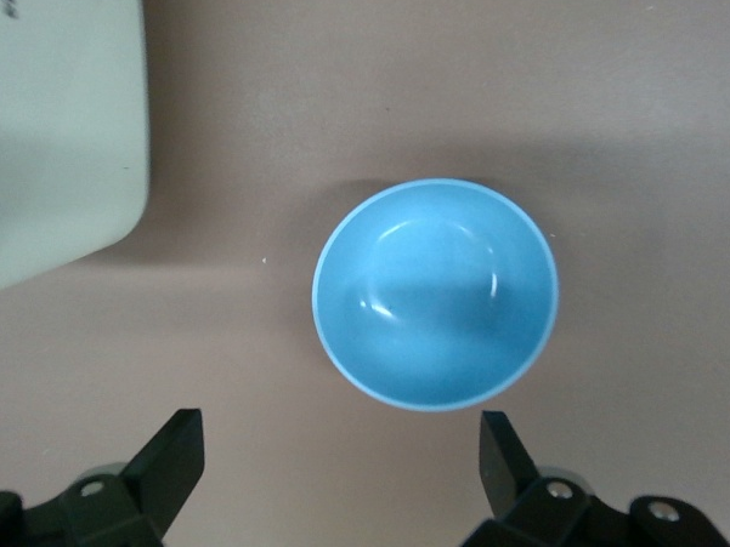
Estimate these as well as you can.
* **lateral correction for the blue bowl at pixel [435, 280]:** right
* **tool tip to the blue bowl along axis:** 5.1 inches
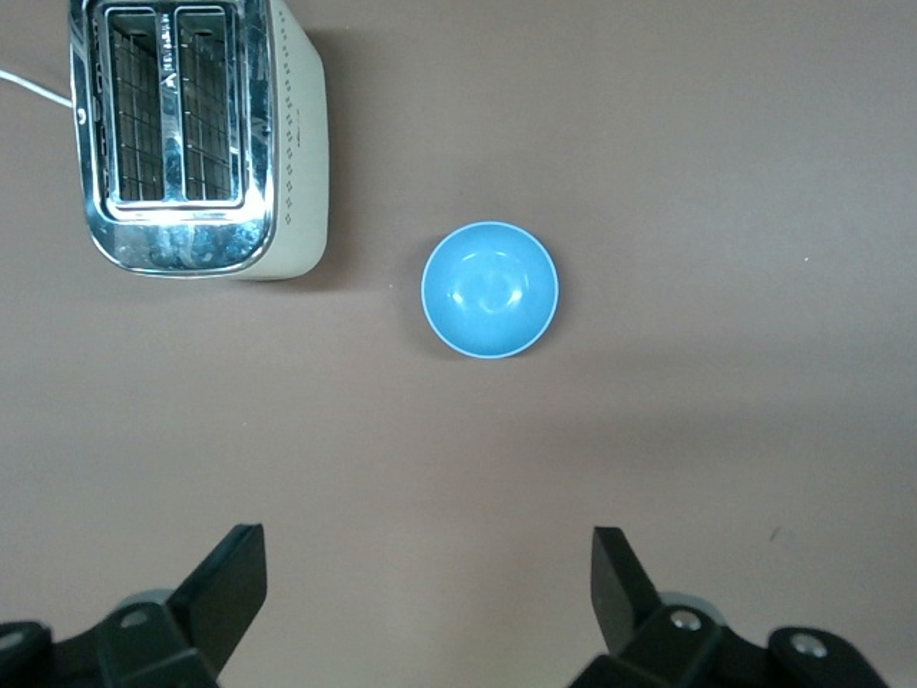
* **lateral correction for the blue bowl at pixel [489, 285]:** right
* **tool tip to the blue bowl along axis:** 16.7 inches
